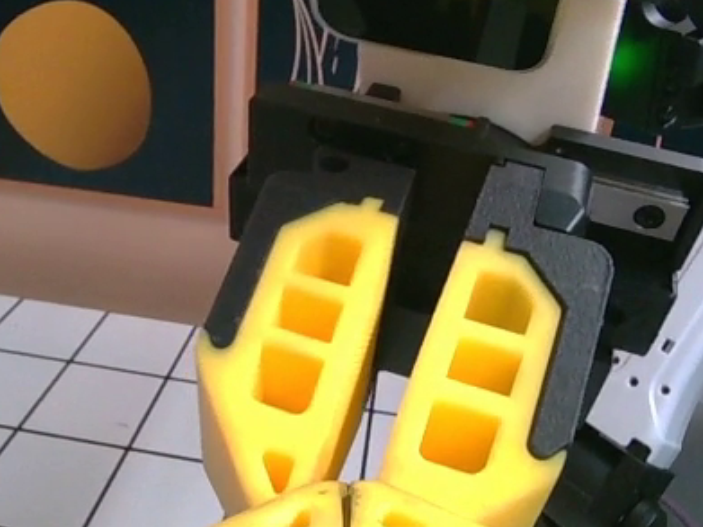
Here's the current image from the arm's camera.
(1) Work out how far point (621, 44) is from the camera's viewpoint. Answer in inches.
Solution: 9.3 inches.
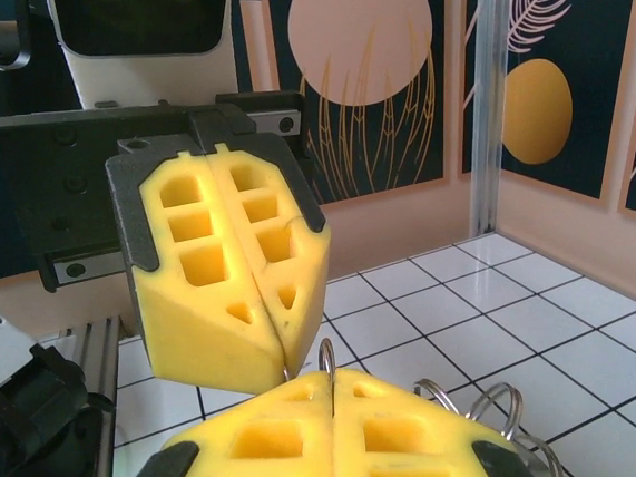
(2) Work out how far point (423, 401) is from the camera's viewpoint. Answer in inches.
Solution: 3.0 inches.
